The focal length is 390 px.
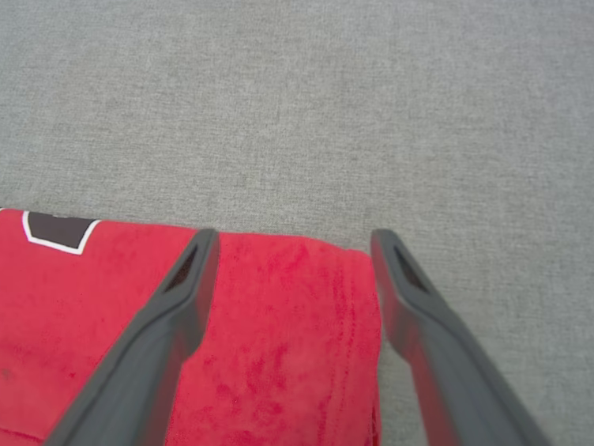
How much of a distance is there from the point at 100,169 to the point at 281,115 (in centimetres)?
10.9

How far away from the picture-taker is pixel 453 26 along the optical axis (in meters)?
0.246

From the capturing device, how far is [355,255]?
6.87 inches

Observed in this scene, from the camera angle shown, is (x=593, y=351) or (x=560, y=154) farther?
(x=560, y=154)

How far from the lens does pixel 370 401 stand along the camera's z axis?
0.162 meters

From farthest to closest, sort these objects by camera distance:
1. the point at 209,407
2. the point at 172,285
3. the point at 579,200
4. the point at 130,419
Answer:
1. the point at 579,200
2. the point at 209,407
3. the point at 172,285
4. the point at 130,419

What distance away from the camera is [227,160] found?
0.216 m

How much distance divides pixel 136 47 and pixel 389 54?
0.167m

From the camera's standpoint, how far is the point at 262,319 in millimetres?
172

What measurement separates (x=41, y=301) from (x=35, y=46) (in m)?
0.192

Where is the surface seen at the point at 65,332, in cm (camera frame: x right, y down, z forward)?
(-11.0, 5.2, 18.0)

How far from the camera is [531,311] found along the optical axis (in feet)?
0.597

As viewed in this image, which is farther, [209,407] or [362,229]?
[362,229]

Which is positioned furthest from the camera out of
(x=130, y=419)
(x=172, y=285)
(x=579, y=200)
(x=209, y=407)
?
(x=579, y=200)

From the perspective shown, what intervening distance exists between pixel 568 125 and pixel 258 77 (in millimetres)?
180

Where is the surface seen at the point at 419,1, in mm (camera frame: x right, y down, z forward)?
(82, -148, 257)

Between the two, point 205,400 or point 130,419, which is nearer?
point 130,419

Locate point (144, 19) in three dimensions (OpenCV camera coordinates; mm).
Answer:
(-108, -143, 266)

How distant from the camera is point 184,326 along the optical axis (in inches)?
3.14

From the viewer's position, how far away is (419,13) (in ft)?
0.827

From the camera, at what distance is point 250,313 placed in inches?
6.85

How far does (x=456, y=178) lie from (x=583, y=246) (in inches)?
2.72
